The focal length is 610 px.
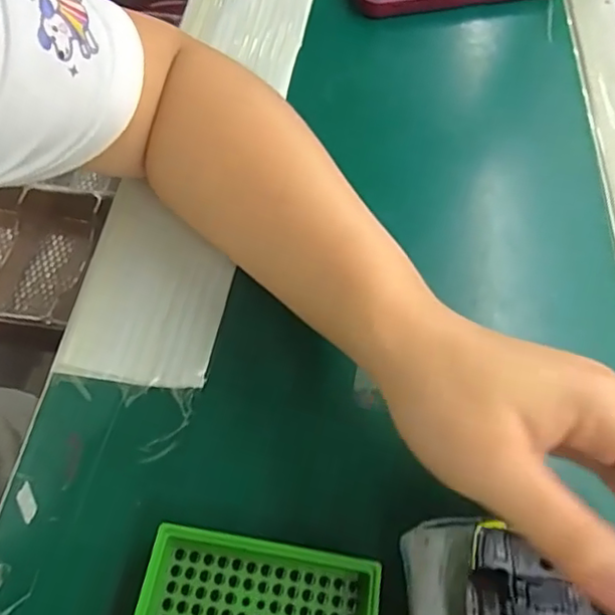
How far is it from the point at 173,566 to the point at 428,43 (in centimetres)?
38.4

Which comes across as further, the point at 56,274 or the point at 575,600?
the point at 56,274

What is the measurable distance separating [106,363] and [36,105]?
5.16 inches

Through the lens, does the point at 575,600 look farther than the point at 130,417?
No

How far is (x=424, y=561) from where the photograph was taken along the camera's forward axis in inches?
9.80

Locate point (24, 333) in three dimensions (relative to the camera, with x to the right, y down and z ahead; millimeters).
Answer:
(-268, 21, 584)

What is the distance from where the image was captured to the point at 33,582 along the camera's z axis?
0.270 meters

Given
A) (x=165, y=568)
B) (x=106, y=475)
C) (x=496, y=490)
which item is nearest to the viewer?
(x=496, y=490)

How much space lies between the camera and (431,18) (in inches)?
18.22

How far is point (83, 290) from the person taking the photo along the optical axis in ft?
1.115

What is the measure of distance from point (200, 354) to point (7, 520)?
11.1 centimetres

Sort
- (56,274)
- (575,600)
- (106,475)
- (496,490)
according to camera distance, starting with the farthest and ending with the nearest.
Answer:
(56,274), (106,475), (575,600), (496,490)

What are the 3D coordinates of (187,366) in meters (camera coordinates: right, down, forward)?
(-0.061, 0.028, 0.317)

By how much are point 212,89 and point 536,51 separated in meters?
0.272

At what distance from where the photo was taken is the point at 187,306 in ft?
1.075

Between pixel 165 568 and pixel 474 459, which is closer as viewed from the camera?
pixel 474 459

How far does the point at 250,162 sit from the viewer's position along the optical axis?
0.986ft

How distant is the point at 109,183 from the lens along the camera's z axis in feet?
1.992

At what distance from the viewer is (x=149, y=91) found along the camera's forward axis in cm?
31.5

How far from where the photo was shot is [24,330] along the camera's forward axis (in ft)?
1.907

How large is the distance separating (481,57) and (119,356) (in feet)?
1.099

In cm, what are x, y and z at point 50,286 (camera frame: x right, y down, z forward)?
(-26.1, -2.4, 62.2)

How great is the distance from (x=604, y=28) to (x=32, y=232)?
0.559 m
